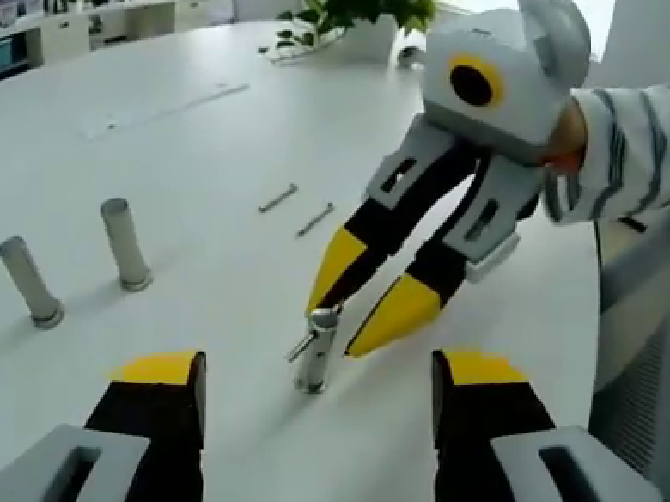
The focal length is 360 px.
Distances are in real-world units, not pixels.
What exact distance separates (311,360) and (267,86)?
0.523 meters

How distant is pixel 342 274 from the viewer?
0.182 m

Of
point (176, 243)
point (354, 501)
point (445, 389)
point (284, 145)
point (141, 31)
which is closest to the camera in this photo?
point (445, 389)

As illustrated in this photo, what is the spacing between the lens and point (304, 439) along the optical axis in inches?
6.95

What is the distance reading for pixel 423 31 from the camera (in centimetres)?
90.0

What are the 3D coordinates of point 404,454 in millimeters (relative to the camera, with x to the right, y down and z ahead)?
(39, 112, 176)

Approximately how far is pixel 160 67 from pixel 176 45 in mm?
246

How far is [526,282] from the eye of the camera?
28.8 centimetres

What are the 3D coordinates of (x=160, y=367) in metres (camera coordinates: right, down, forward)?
(-0.049, 0.035, 0.094)

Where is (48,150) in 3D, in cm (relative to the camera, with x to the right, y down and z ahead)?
(-35.6, -11.1, 33.9)

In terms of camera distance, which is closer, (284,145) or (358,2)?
(284,145)

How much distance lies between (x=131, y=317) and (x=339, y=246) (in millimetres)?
145

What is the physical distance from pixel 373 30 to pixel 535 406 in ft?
2.966

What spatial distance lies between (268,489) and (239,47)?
3.030 ft

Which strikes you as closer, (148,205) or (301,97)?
(148,205)

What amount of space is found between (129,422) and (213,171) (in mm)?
319

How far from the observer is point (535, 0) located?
123 mm

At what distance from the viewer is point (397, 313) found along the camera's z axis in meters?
0.163

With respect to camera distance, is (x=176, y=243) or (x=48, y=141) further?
(x=48, y=141)

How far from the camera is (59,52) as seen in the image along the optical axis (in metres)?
1.774

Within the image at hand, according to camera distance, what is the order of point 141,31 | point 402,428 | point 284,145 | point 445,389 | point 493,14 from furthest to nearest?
1. point 141,31
2. point 284,145
3. point 402,428
4. point 493,14
5. point 445,389

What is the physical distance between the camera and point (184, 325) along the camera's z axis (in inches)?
8.50

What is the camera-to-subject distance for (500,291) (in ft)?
0.911
